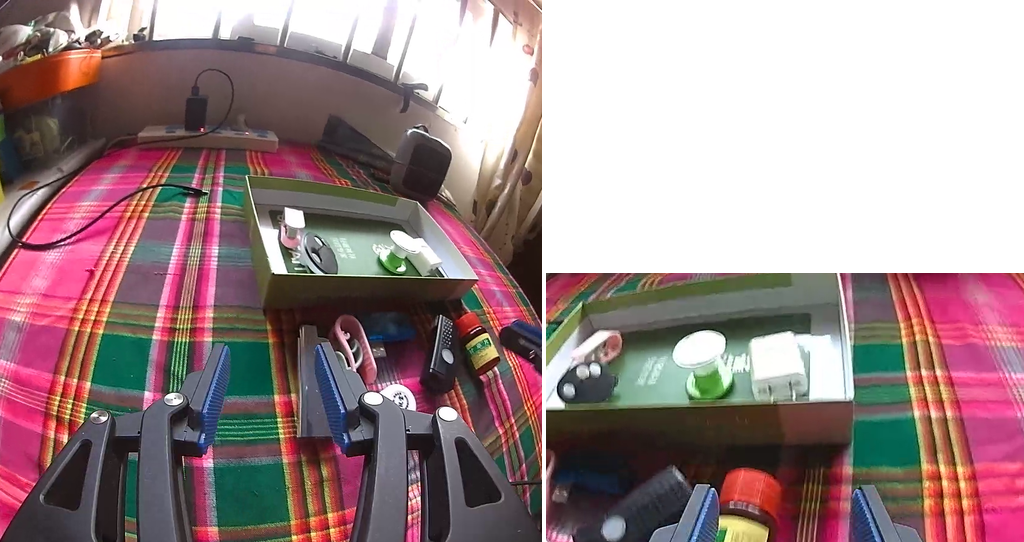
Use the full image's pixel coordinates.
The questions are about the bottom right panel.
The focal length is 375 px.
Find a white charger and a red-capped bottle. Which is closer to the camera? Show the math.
White charger: at (778, 367), depth ~ 22.3 cm
Red-capped bottle: at (744, 529), depth ~ 14.1 cm
Compare the depths: 14.1 < 22.3
Closer to the camera: red-capped bottle
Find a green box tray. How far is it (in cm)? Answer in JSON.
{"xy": [687, 428], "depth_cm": 20.2}
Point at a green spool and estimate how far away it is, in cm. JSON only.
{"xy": [706, 364], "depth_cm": 21.9}
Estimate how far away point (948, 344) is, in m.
0.25
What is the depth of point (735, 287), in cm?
29.5
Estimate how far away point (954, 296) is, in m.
0.30
